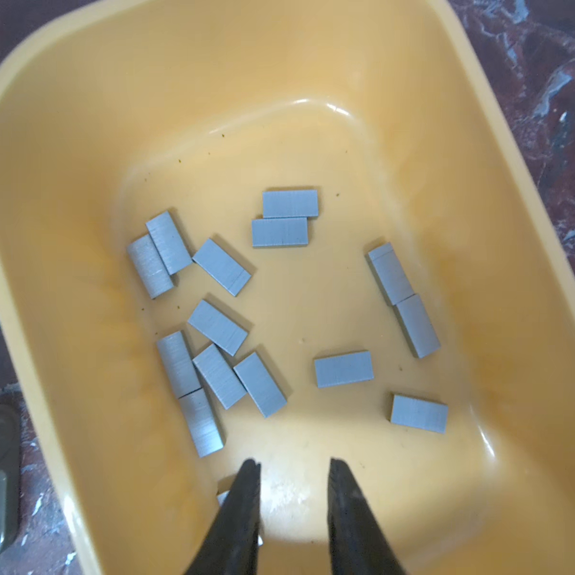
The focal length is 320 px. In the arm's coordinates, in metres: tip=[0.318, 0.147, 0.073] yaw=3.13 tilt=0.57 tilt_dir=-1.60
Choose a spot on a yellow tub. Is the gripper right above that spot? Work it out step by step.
Yellow tub: at (154, 106)
Where the gripper would land: (285, 416)
Gap right in the picture ≈ -0.057 m
Gap up in the picture ≈ 0.128 m
Picture right, in the arm's axes = (cos(yaw), sin(yaw)) = (cos(3.13), sin(3.13)) = (-1.000, 0.012)
Picture up, in the arm's axes = (-sin(yaw), cos(yaw)) = (-0.012, -1.000)
Move = gap right * picture right + gap up * picture up = -0.057 * (-1.000, 0.012) + 0.128 * (-0.012, -1.000) = (0.055, -0.129) m
Goal = tip + move = (0.318, 0.147) + (0.055, -0.129) = (0.373, 0.018) m
Distance to move = sqrt(0.055^2 + (-0.129)^2) = 0.140 m
Lined up (within 0.02 m)? 0.140 >= 0.02, so no
